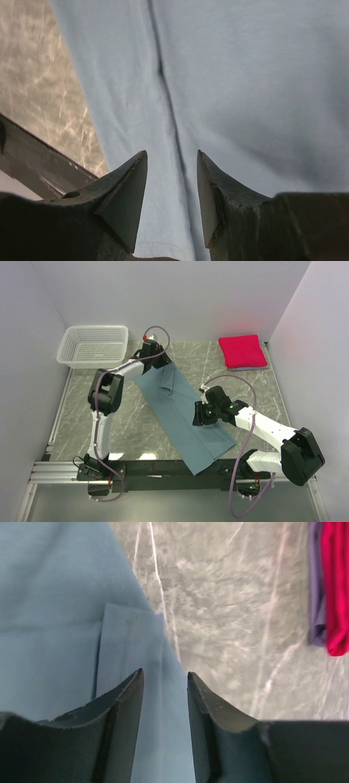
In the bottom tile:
Q1. Exercise: find the lateral displacement from the fingertips to the crimson-pink t-shirt seen at 341,577.
A1. Right by 23.5 cm.

